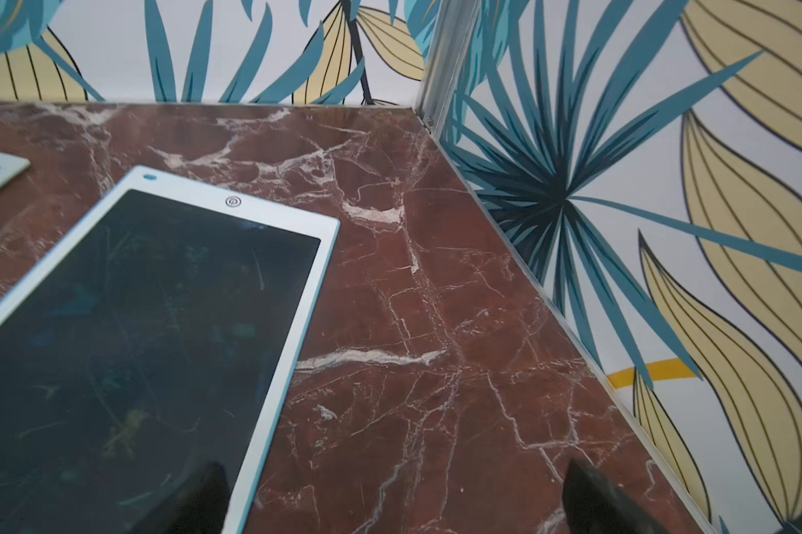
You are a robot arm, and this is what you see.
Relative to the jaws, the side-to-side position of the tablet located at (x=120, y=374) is 17.0 centimeters left.
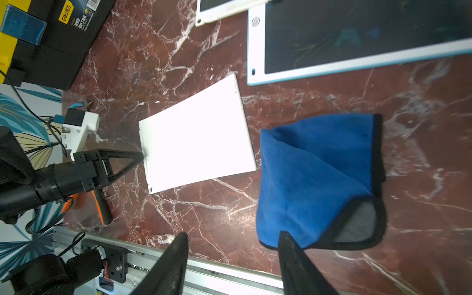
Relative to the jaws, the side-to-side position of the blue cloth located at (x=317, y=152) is 10.8 centimeters right.
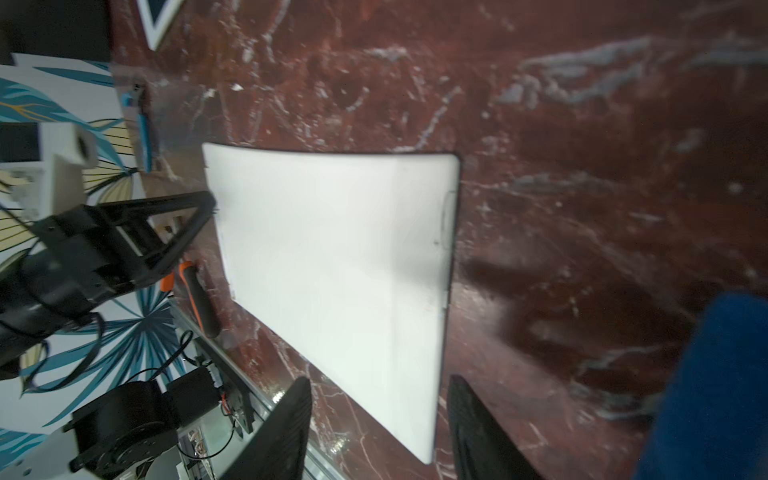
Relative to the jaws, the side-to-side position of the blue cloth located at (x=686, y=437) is 7.6 centimeters right.
